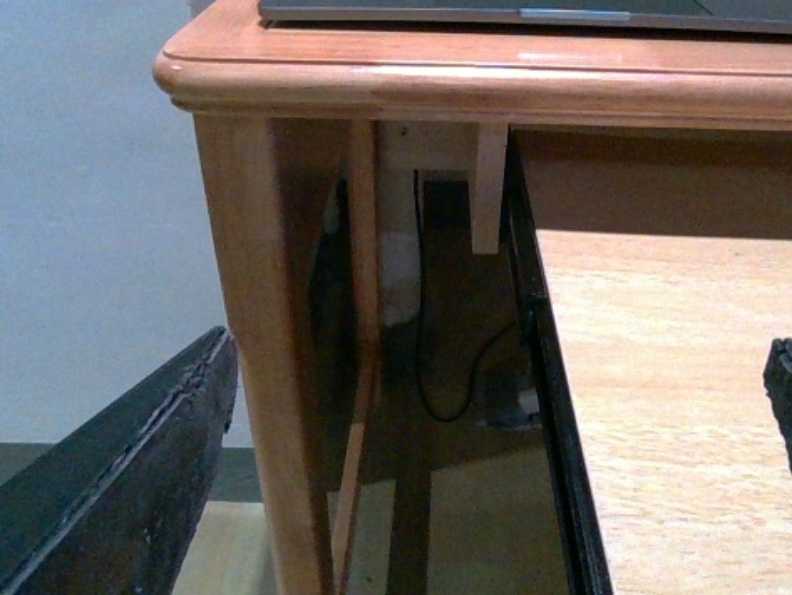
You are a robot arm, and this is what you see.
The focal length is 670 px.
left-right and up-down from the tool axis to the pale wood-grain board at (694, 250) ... 11 centimetres right and 10 centimetres down
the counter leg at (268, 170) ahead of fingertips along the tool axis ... 22 centimetres
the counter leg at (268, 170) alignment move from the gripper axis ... 9 centimetres left and 8 centimetres down
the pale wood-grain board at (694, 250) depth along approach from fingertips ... 19 centimetres
